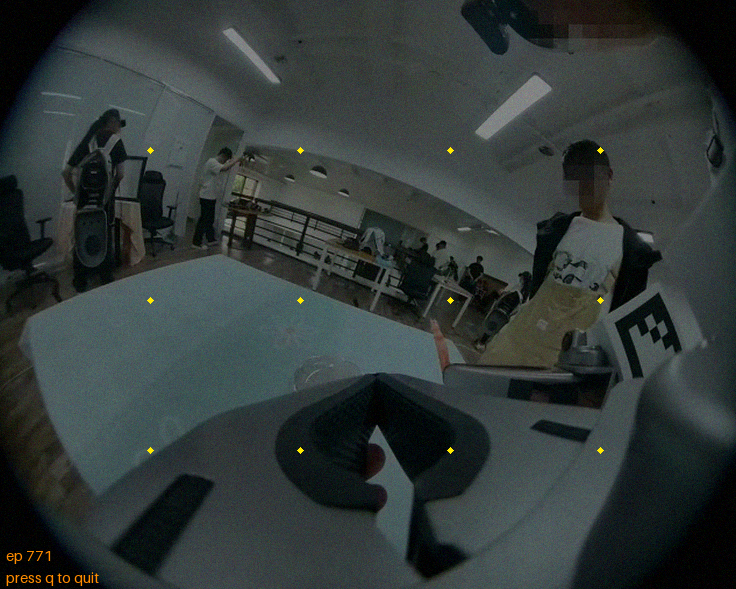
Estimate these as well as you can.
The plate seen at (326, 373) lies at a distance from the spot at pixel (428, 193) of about 309 centimetres.
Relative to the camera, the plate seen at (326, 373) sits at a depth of 36 centimetres.
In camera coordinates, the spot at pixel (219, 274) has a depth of 54 centimetres.
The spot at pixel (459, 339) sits 252 centimetres from the camera.
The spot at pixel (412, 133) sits 218 centimetres from the camera.
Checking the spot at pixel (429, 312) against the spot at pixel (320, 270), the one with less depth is the spot at pixel (320, 270).
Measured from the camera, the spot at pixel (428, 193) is 259 centimetres away.
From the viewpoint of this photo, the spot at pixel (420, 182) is 253 centimetres away.
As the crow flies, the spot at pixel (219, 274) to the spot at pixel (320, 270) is 174 centimetres.
